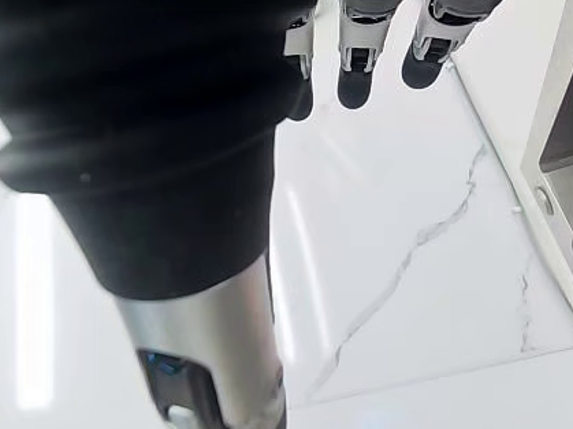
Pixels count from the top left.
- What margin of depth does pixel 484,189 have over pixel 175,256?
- 46.0 cm
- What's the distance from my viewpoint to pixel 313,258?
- 57.7 cm
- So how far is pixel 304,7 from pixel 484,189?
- 51.9 cm
